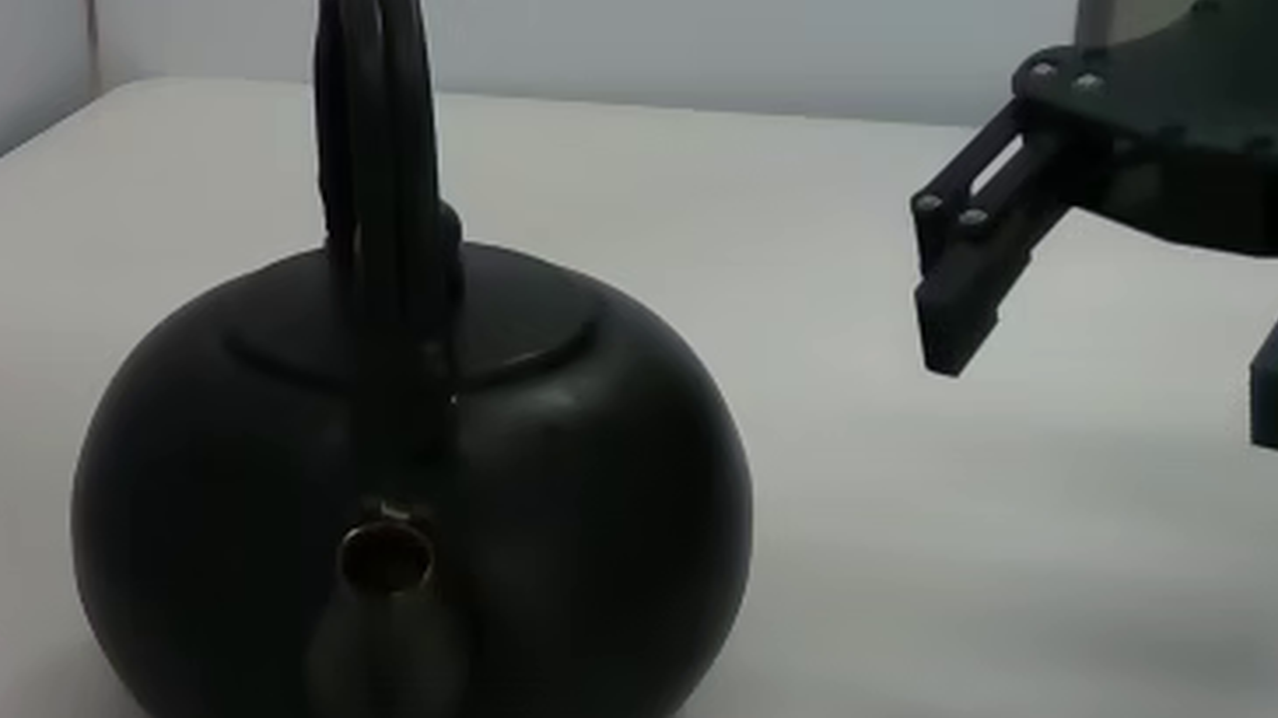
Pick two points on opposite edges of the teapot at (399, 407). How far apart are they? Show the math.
Actual span: about 12.0 cm
Edges: (197, 301), (742, 587)
Apparent span = sqrt((742 - 197)^2 + (587 - 301)^2) = 615 px
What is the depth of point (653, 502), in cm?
37.9
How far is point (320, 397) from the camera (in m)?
0.389
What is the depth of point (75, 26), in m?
0.905
